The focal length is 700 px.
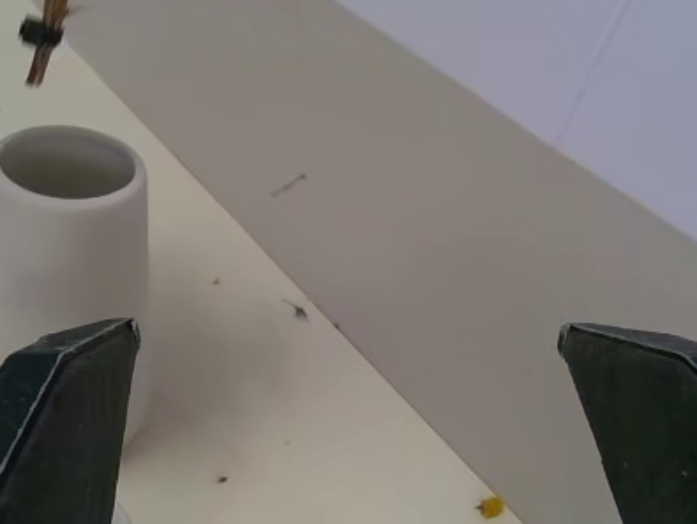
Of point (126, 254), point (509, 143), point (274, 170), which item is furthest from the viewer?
point (509, 143)

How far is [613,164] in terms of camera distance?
66.9cm

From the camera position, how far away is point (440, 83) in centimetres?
83.3

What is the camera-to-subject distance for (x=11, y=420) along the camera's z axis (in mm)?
64

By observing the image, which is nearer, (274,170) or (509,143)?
(274,170)

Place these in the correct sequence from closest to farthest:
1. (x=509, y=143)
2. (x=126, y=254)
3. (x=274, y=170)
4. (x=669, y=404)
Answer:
(x=669, y=404), (x=126, y=254), (x=274, y=170), (x=509, y=143)

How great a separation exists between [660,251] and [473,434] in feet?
1.15

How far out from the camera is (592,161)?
68.2 cm

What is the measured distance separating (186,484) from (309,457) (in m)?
0.07

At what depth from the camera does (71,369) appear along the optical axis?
74 millimetres

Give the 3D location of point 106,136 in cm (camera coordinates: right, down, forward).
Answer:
(-9.6, -5.0, 27.1)

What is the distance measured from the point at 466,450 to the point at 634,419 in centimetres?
32.7

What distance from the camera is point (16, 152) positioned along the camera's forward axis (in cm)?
25.7

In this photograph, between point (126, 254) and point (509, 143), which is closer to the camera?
point (126, 254)

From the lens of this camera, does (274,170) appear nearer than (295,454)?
No

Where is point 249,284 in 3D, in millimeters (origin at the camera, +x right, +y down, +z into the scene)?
(-65, 15, 454)

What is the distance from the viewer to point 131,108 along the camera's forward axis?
58.0 cm

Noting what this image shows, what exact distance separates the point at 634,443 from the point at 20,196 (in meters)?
0.21

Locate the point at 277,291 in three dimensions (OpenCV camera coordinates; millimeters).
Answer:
(-47, 20, 457)

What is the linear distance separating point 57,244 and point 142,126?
344 millimetres

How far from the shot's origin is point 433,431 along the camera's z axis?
0.41 m

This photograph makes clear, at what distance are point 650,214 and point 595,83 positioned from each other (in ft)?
0.46

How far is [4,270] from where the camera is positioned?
24.4 centimetres
